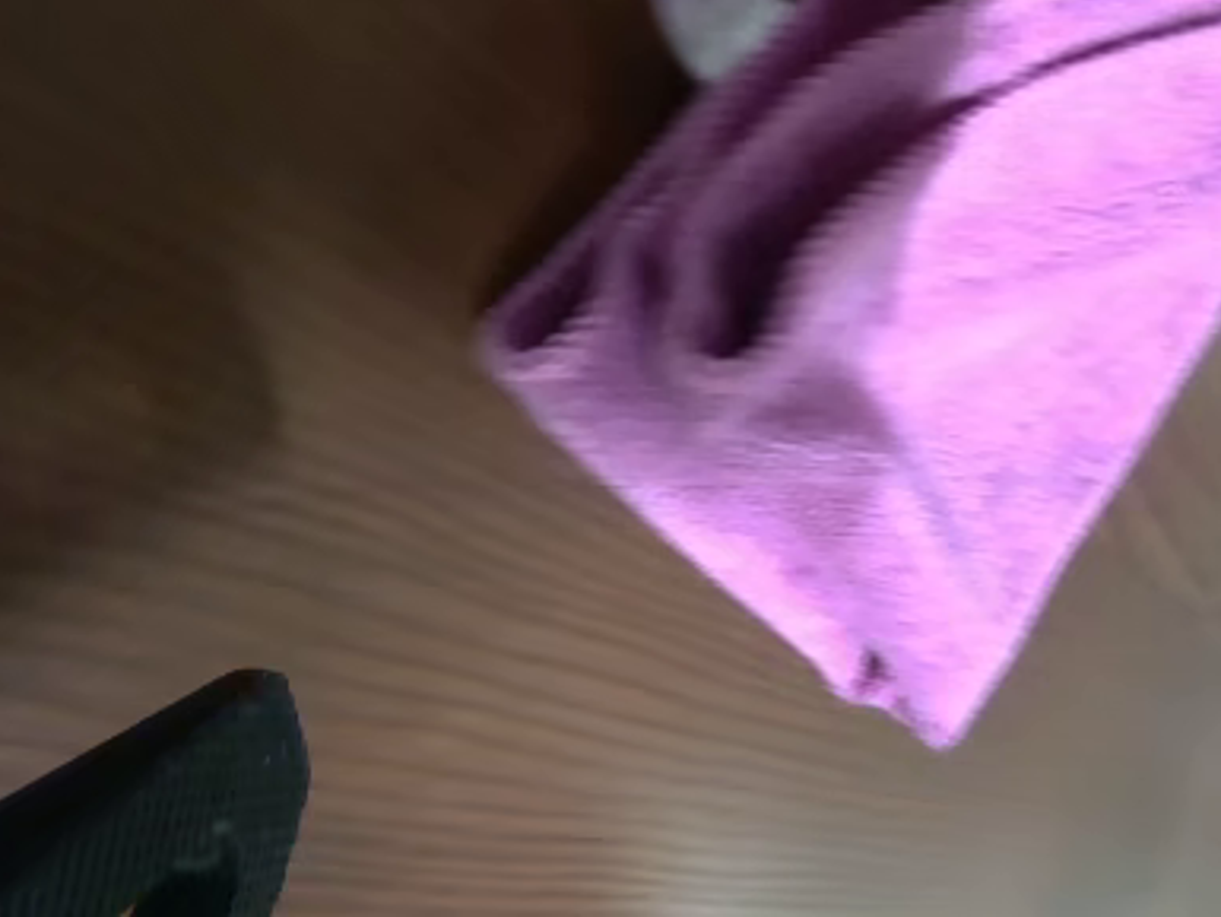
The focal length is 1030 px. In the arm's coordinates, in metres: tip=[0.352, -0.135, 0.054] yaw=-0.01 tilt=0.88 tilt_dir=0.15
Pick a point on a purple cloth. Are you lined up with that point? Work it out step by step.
Purple cloth: at (854, 341)
Going straight down, the gripper lands at: (368, 495)
Error right in the image ≈ 0.067 m
Error up in the image ≈ 0.011 m
Image right, in the arm's axes = (cos(yaw), sin(yaw)) = (cos(-0.01), sin(-0.01)) = (1.000, -0.010)
Image up, in the arm's axes = (-sin(yaw), cos(yaw)) = (0.010, 1.000)
Move = error right * image right + error up * image up = 0.067 * (1.000, -0.010) + 0.011 * (0.010, 1.000) = (0.067, 0.010) m
New position = tip + move = (0.352, -0.135) + (0.067, 0.010) = (0.419, -0.125) m
Distance to move = sqrt(0.067^2 + 0.010^2) = 0.068 m
Lined up (within 0.02 m)? 0.068 >= 0.02, so no
